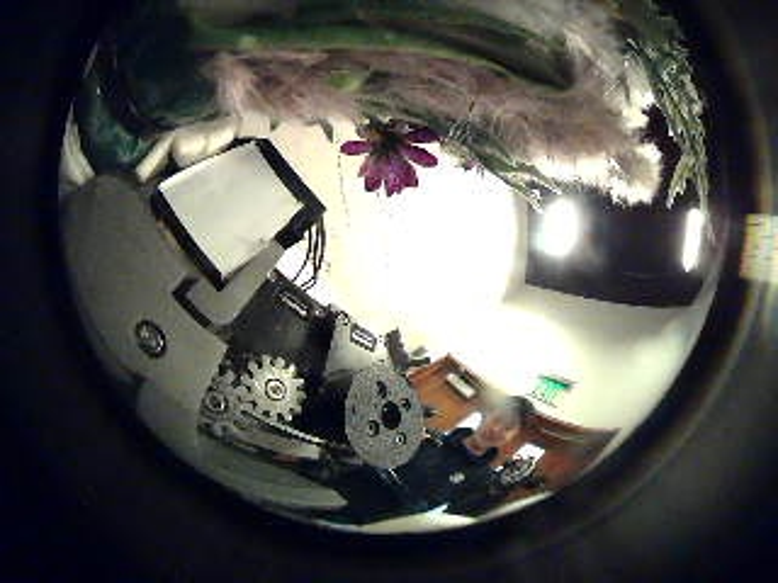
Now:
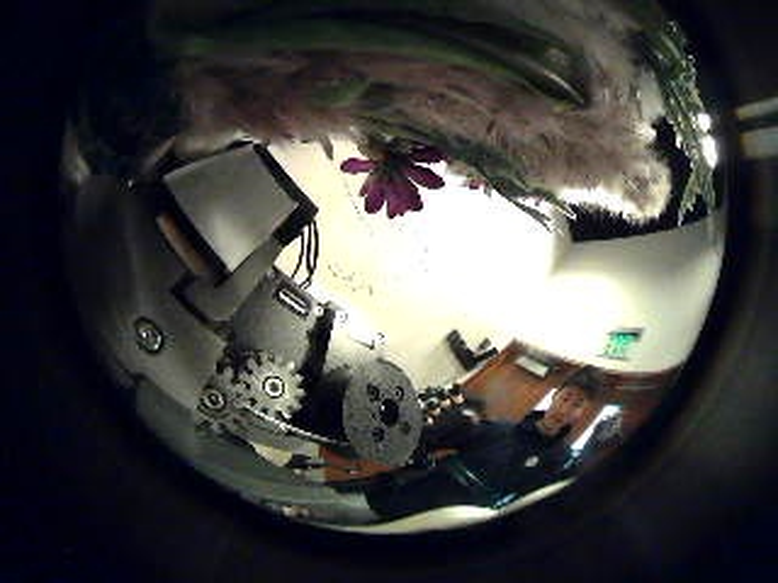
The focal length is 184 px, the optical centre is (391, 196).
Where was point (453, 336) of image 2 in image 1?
[394, 335]
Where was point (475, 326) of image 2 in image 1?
[415, 331]
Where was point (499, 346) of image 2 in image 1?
[433, 357]
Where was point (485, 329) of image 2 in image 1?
[423, 336]
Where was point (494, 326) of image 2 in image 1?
[435, 336]
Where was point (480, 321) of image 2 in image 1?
[423, 328]
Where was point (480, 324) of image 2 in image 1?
[422, 330]
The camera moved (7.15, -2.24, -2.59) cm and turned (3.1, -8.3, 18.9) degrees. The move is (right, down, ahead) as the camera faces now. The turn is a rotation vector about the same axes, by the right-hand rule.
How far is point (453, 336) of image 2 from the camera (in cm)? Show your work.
Same point in image 1: (394, 335)
Lens distortion: too large to triangulate
Depth ≈ 100.2 cm
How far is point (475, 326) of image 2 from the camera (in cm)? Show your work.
Same point in image 1: (415, 331)
Lens distortion: too large to triangulate
Depth ≈ 106.0 cm
